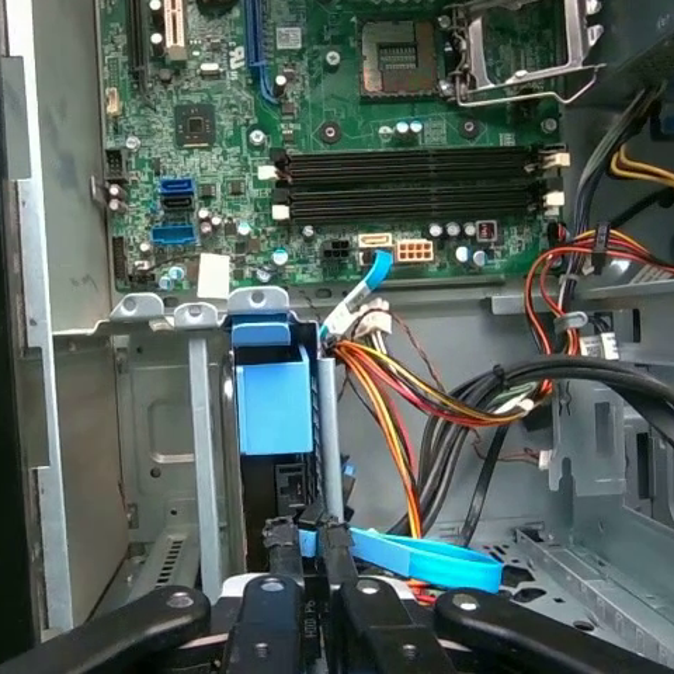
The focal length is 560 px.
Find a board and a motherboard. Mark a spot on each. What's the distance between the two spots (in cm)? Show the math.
Board: pixel (150, 139), depth ≈ 29.6 cm
Motherboard: pixel (294, 139), depth ≈ 29.8 cm
Offset across the image ≈ 7.7 cm
Depth offset = 29.8 − 29.6 = 0.2 cm
Total distance = √(offset across the image² + depth offset²) = √(7.7² + 0.2²) = 7.7 cm
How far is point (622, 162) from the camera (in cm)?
27.1
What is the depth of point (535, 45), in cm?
29.8
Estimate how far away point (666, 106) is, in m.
0.311
